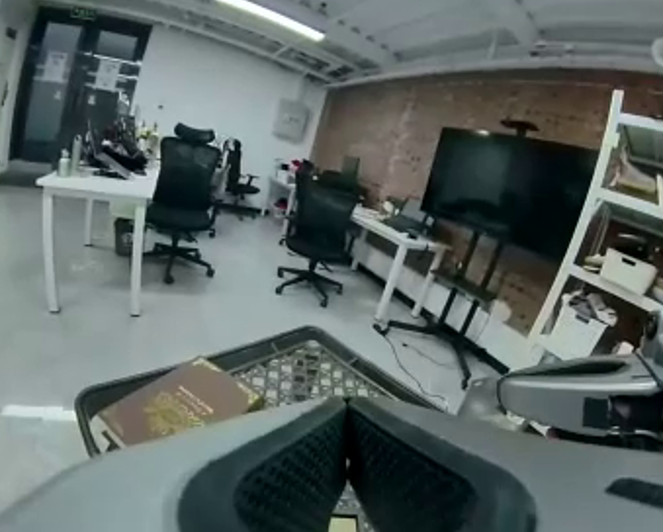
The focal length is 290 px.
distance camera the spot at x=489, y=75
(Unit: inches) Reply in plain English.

From where the picture was taken, the spot at x=489, y=75 is about 91.5 in away.

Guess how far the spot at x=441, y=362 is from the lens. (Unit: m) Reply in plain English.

The estimated depth of the spot at x=441, y=362 from the camera is 2.078 m.

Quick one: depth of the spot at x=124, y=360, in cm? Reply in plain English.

The spot at x=124, y=360 appears at a camera distance of 127.1 cm.

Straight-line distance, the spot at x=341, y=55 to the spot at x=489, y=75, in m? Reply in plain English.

A straight line from the spot at x=341, y=55 to the spot at x=489, y=75 would be 2.431 m long.

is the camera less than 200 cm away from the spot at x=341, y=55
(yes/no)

No

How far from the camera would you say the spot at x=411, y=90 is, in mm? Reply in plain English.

The depth of the spot at x=411, y=90 is 3196 mm.

